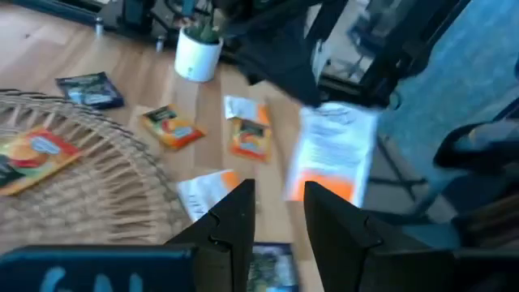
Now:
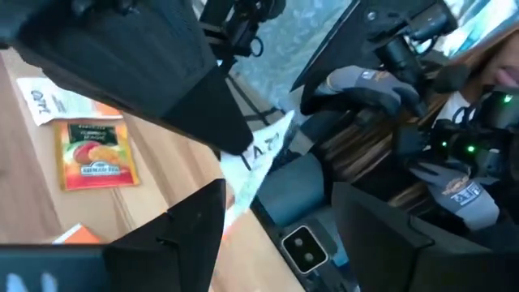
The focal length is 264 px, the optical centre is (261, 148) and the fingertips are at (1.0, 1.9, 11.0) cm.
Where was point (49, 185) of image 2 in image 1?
[224, 146]
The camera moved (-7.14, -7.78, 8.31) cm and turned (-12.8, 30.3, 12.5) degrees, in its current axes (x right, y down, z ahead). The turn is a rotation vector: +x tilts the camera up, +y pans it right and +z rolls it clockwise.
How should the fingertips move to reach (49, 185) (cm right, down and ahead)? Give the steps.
In image 1: (224, 146)
Lens distortion: small
With the camera's turn undone = (224, 146) rotated by (12.8, -30.3, -12.5) degrees = (43, 106)
Parallax in y = 106 - 185 = -79 px
Pixels from centre = 106 - 148 = -42 px
Depth = (focal length * move down - pixels from centre * move ahead) / parallax = (264 * (-7.78) - (-42) * 8.31) / (-79) = (-2053.92 - (-349.02)) / (-79) = -1704.9 / (-79) = 21.6 cm
Right of the camera ≈ -17.7 cm
Down from the camera ≈ 3.1 cm
Offset = (right, down, depth) - fingertips = (-17.7, 3.1, 21.6) - (1.0, 1.9, 11.0) = (-18.7, 1.2, 10.6) cm
If I closed now, would that point be between the fingertips? no
